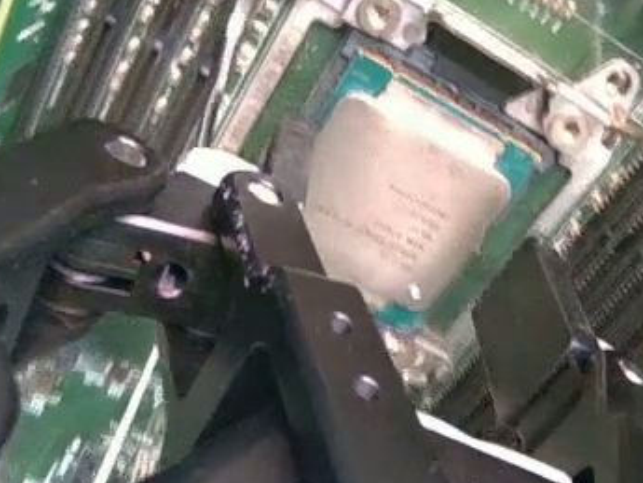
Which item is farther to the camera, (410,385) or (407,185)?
(410,385)

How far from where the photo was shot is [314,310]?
0.085 metres

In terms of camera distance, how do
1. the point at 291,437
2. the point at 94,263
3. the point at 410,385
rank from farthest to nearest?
the point at 410,385
the point at 94,263
the point at 291,437

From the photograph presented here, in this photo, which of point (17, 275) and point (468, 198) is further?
point (468, 198)

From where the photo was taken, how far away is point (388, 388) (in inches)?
3.09

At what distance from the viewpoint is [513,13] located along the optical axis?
14.8cm

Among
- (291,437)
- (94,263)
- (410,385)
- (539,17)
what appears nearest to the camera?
(291,437)

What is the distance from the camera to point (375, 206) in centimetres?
16.1

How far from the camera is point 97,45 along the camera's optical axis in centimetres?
15.1

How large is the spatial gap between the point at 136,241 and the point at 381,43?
0.073 m

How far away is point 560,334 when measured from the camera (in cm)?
12.1

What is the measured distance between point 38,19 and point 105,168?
5.4 cm

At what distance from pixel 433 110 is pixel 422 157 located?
0.010m

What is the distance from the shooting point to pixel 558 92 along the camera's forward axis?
150mm

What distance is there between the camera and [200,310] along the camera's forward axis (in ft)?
0.347

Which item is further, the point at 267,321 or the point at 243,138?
the point at 243,138

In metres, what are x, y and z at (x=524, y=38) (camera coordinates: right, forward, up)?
(0.042, 0.150, 0.042)

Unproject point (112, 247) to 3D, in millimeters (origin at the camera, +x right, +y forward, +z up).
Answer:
(-27, 98, -1)

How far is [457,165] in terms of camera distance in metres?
0.156

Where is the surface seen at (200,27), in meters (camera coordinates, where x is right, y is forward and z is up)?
(-0.024, 0.150, 0.043)

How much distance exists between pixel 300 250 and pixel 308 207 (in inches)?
2.34

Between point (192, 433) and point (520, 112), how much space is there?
0.321 ft

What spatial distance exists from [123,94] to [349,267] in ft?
0.202
